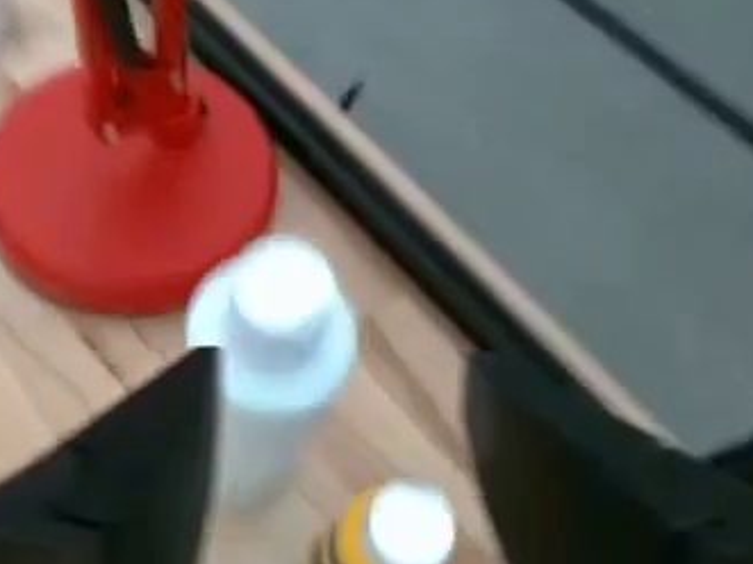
Imagine showing someone this image flipped left-to-right; which object would they see farther left, the white cap at 415,521 or the tall white bottle at 271,314?

The white cap

If the arms must not cross, with one working from the image's left and the other from its right, which object goes to the left arm, the white cap at 415,521 or the tall white bottle at 271,314?

The tall white bottle

